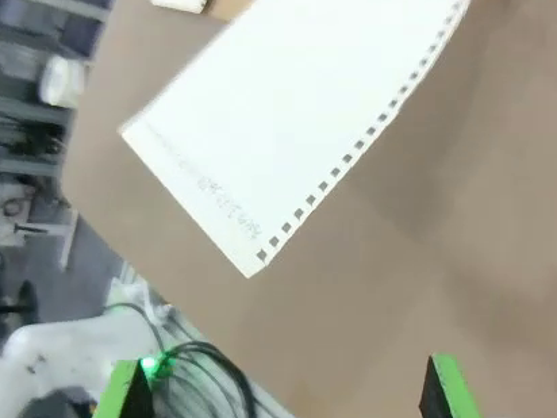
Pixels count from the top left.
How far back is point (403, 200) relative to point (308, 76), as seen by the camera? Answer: about 14.7 cm
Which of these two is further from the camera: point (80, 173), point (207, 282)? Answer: point (80, 173)
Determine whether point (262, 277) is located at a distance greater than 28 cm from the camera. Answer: yes
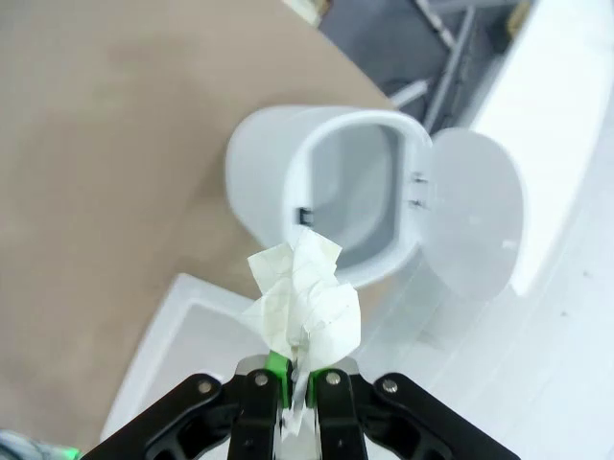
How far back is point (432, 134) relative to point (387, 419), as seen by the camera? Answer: about 158.6 cm
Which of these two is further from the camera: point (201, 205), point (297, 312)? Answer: point (201, 205)
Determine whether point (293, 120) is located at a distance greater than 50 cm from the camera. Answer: no
